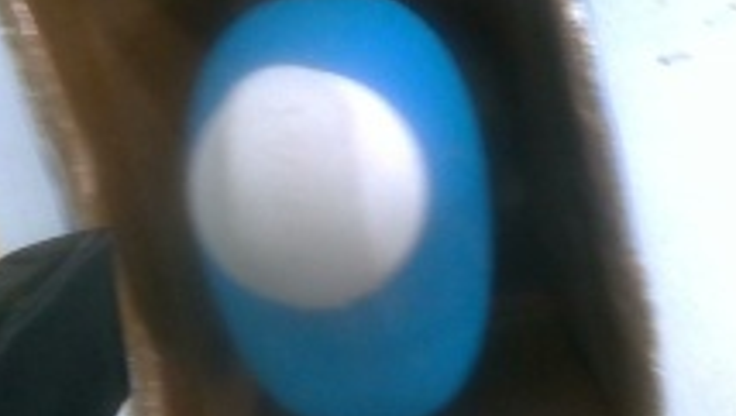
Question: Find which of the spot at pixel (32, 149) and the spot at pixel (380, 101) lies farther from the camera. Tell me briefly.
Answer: the spot at pixel (32, 149)

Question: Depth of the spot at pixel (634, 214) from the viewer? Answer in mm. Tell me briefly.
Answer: Roughly 286 mm from the viewpoint.

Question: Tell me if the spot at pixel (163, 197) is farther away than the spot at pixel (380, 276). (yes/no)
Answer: Yes

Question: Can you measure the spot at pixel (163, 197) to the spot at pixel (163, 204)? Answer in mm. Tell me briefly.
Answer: Roughly 2 mm.

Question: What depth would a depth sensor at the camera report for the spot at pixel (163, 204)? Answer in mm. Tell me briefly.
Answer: Close to 173 mm.

